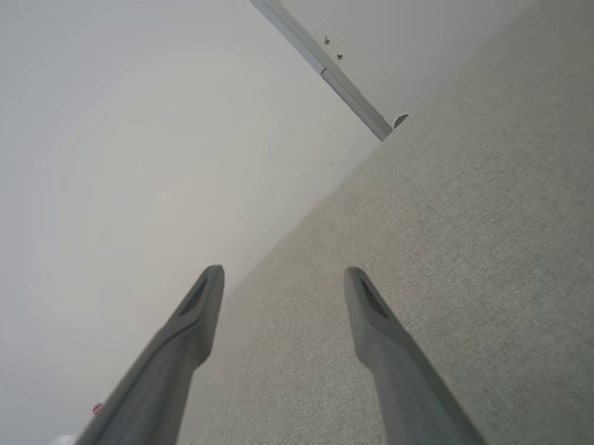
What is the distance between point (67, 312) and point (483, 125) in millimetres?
925

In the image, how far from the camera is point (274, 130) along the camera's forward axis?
60.1 centimetres

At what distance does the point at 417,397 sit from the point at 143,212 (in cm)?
68.2

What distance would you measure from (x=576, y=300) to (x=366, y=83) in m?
0.603

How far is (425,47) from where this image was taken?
627 millimetres

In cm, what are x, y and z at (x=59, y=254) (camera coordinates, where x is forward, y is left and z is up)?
(65.7, 53.9, -7.4)

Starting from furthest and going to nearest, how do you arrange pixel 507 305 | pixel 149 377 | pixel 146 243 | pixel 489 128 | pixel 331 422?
pixel 146 243 → pixel 489 128 → pixel 331 422 → pixel 507 305 → pixel 149 377

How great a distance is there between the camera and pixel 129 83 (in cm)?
52.3

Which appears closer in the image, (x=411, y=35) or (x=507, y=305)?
(x=507, y=305)

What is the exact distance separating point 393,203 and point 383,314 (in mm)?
222

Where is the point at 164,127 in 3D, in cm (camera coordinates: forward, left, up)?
(56.7, 25.2, 18.1)

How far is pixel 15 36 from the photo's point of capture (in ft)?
1.500

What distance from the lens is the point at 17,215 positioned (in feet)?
1.954

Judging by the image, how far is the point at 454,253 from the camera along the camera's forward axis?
21.1 centimetres

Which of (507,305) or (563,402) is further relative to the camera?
(507,305)

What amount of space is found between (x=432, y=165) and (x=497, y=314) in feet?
0.506

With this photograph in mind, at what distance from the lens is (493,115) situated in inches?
10.60

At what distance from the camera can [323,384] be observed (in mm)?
225

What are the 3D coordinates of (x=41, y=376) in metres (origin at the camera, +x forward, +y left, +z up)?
(0.784, 0.702, -0.424)

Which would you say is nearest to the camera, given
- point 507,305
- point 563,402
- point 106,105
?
point 563,402

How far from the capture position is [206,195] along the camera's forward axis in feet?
2.115

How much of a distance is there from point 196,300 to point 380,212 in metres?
0.239

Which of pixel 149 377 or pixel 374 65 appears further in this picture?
pixel 374 65
